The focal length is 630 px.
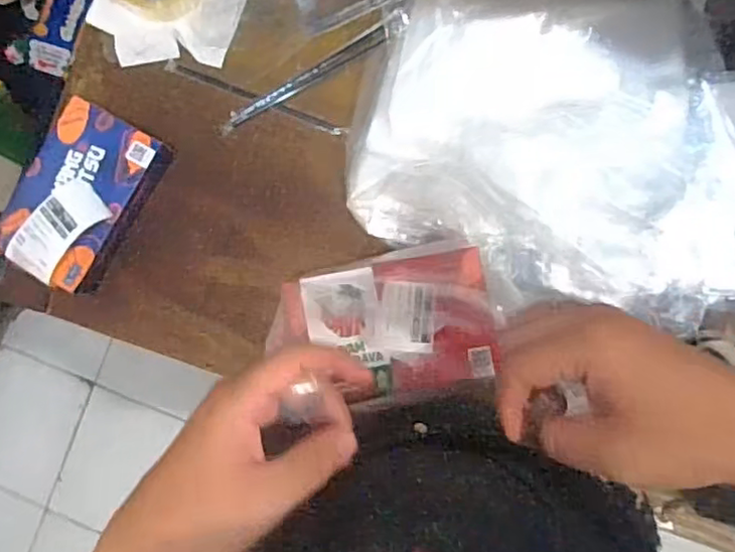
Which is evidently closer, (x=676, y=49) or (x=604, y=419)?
(x=604, y=419)

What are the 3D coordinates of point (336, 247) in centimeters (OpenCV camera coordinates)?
(-3.6, -3.3, 68.7)

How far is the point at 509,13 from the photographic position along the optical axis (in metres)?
0.618

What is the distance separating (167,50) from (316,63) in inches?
6.60

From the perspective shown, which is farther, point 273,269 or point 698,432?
point 273,269

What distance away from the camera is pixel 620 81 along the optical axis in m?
0.625

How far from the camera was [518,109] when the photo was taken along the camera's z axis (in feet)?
2.095

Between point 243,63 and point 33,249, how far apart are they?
0.969 feet

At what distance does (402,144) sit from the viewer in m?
0.658

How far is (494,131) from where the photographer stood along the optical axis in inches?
25.35

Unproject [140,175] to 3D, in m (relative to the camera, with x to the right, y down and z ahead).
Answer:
(-0.234, -0.103, 0.620)

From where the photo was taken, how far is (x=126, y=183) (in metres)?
0.619

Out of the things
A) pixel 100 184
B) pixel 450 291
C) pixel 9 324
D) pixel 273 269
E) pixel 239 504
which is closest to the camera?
pixel 239 504

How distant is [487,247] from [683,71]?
24.5 cm

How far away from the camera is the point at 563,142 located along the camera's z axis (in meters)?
0.640

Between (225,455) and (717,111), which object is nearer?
(225,455)

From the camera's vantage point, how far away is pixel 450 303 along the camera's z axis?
1.820 feet

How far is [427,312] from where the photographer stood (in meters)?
0.545

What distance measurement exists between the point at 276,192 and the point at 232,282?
10.8 centimetres

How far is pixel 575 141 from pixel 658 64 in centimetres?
10.2

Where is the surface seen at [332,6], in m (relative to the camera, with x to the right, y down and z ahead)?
(-0.039, -0.292, 0.663)

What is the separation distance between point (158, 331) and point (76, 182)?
0.177 meters

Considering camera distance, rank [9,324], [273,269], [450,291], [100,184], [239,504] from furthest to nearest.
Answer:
[9,324], [273,269], [100,184], [450,291], [239,504]
